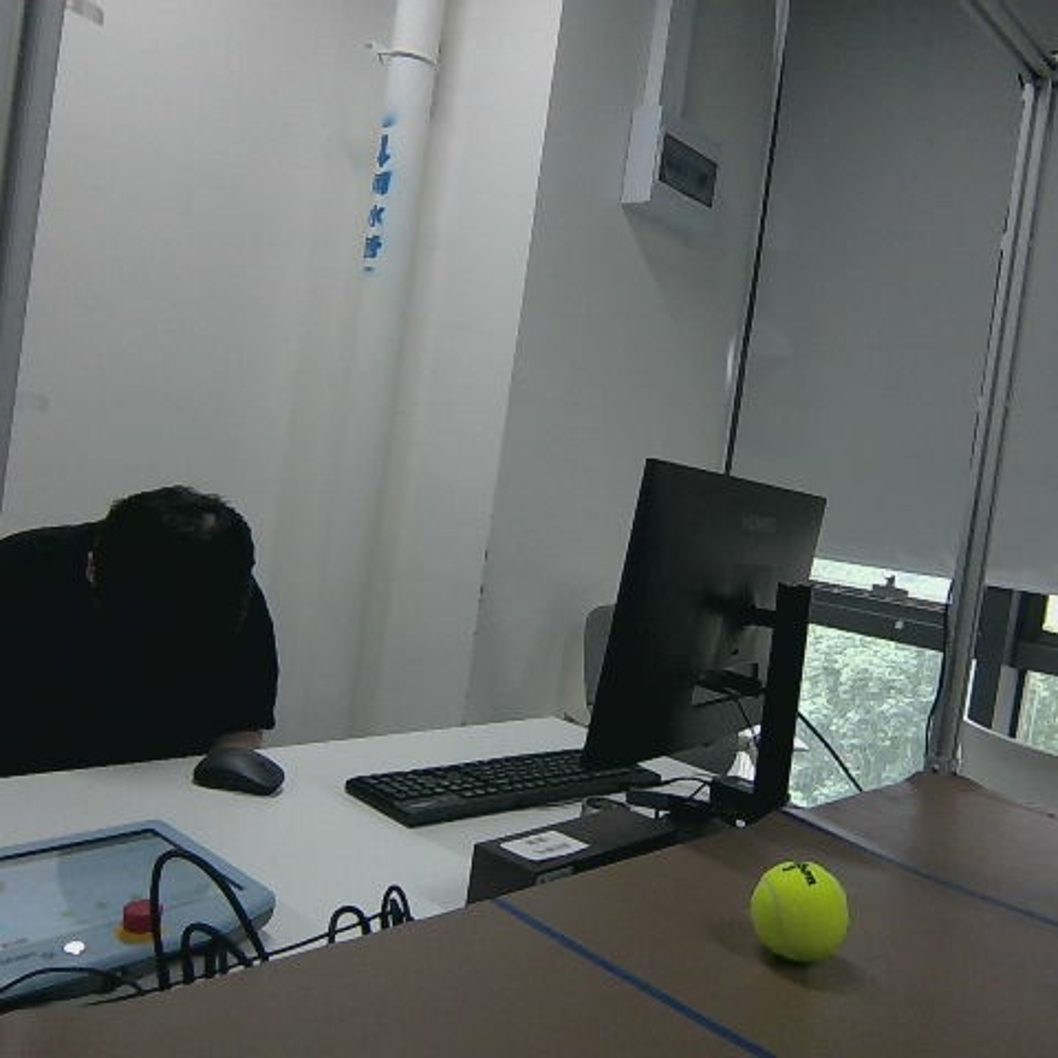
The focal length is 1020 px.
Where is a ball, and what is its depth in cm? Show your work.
Location: (799, 898)
Endpoints: (750, 912), (847, 912)
Size in pixels = 847 - 750 = 97 px
True size: about 6.8 cm
Distance from the camera = focal length * true size / size in pixels = 1020 * 6.8 / 97 = 71.5 cm
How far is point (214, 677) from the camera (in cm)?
143.3
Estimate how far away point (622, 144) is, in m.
2.654
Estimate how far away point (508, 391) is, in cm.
241.4
